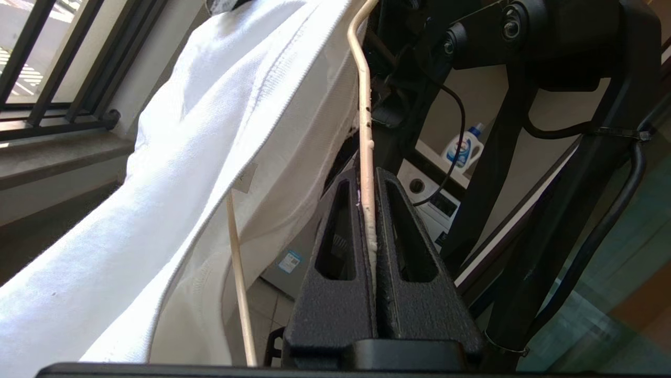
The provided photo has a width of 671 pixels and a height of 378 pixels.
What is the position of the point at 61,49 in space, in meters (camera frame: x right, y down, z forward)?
(-0.670, -0.352, 0.823)

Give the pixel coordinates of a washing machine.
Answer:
(441, 205)

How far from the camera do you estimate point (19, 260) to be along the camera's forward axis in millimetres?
1031

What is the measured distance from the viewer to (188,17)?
1080 millimetres

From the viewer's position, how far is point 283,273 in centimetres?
148.6

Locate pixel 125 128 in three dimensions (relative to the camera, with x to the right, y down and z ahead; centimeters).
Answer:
(-74.8, -23.0, 120.4)

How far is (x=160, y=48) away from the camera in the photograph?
1.107m

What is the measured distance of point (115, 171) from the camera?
1.209m

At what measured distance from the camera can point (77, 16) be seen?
799 mm

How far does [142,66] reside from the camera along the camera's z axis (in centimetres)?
112.7

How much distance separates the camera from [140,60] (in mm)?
1118
